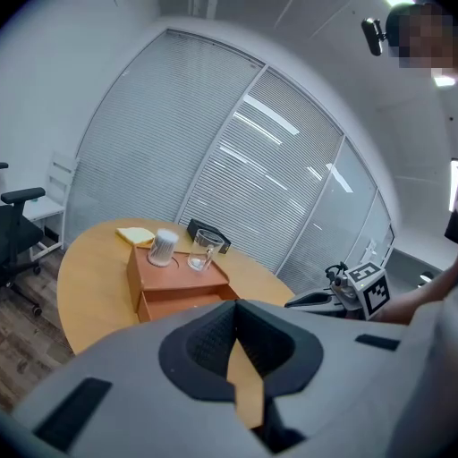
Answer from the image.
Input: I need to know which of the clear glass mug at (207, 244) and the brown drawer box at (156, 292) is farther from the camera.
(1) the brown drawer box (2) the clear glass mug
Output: (2) the clear glass mug
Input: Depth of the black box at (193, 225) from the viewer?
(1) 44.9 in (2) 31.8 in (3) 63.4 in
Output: (2) 31.8 in
